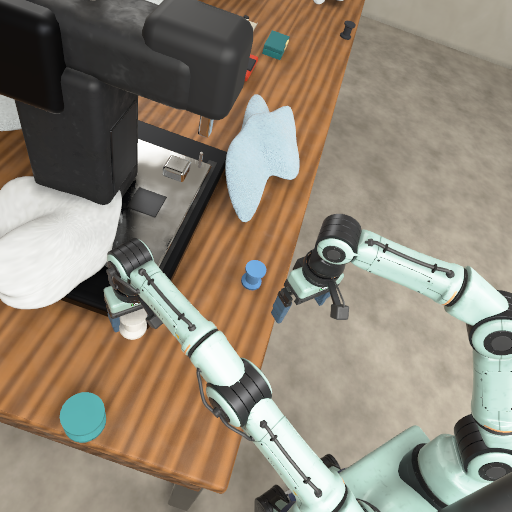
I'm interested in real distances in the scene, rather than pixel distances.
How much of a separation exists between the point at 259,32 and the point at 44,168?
1.449 m

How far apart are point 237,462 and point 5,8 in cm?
162.0

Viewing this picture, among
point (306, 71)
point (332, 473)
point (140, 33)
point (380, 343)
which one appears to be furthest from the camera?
point (380, 343)

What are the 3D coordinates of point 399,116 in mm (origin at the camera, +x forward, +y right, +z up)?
(3452, 1110, 1079)

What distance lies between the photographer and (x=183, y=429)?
1.036 m

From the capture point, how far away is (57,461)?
1624 millimetres

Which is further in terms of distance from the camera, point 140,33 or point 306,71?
point 306,71

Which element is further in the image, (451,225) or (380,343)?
(451,225)

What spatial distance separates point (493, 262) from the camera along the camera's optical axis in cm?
272.8

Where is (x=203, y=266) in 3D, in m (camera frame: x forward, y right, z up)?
(1.312, -0.154, -0.031)

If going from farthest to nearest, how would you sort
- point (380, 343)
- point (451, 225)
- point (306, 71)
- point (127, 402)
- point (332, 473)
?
point (451, 225), point (380, 343), point (306, 71), point (127, 402), point (332, 473)

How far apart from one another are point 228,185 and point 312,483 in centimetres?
93.4

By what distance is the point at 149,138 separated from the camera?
1.512 meters

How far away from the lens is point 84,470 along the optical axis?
5.332ft

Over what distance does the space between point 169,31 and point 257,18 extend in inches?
64.32

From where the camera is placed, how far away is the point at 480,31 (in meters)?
4.194

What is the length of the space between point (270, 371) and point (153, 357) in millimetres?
976

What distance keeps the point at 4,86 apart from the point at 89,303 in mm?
525

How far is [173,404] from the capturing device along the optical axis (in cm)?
106.4

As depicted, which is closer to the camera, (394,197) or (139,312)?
(139,312)

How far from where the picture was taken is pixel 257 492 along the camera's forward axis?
170.6 cm

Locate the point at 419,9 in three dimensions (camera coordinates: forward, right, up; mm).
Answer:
(4190, 1535, 2315)

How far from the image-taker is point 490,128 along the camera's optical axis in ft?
11.944
